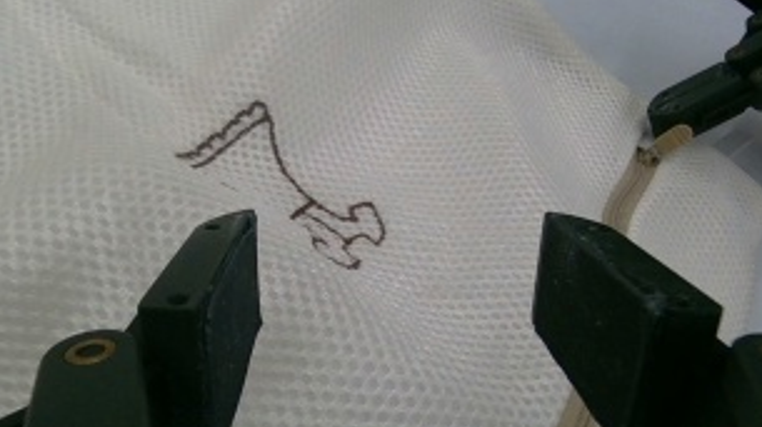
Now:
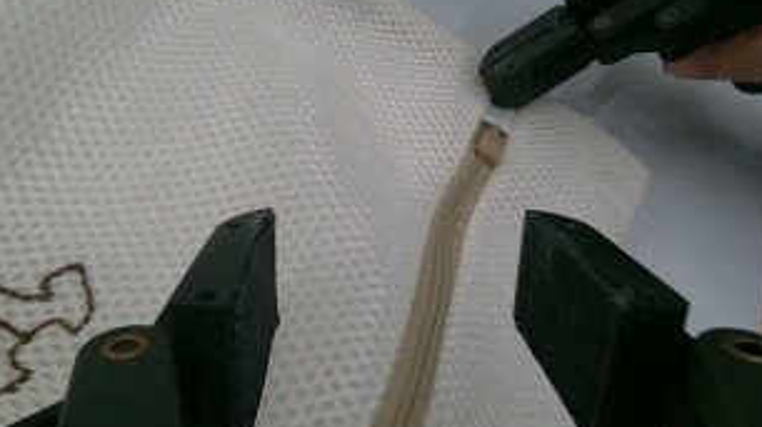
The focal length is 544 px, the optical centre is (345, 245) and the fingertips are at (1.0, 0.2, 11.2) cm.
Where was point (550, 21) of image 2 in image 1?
[715, 73]
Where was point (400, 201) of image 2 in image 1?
[579, 196]
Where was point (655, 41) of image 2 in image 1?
out of view
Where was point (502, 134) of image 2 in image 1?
[654, 158]
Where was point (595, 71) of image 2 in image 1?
[745, 117]
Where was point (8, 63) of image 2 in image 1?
[325, 62]
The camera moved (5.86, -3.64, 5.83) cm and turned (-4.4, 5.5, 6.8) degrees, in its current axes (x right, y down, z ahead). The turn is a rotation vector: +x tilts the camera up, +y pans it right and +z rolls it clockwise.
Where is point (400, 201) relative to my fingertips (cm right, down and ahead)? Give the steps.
In image 1: (579, 196)
Lens distortion: small
Corrected for the turn = (579, 196) rotated by (4.4, -5.5, -6.8) degrees = (512, 132)
Shift in x = 512 - 400 = 112 px
Pixels from centre = 512 - 345 = 167 px
Depth = (focal length · move right - pixels from centre · move ahead) / shift = (544 · 5.86 - 167 · 5.83) / 112 = (3187.84 - 973.61) / 112 = 2214.23 / 112 = 19.8 cm
Right of the camera = (x - centre x) · depth / focal length = (400 - 345) · 19.8 / 544 = 2.0 cm
Down from the camera = (y - centre y) · depth / focal length = (201 - 245) · 19.8 / 544 = -1.6 cm
Offset = (right, down, depth) - fingertips = (2.0, -1.6, 19.8) - (1.0, 0.2, 11.2) = (1.0, -1.8, 8.6) cm
Between the fingers? no
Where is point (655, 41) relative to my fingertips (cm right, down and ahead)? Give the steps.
In image 1: out of view, so can't triangulate
Depth ≈ 19.9 cm
Right of the camera ≈ 11.5 cm
Down from the camera ≈ -7.5 cm
Offset = (right, down, depth) - fingertips = (11.5, -7.5, 19.9) - (1.0, 0.2, 11.2) = (10.5, -7.7, 8.7) cm
Between the fingers? no
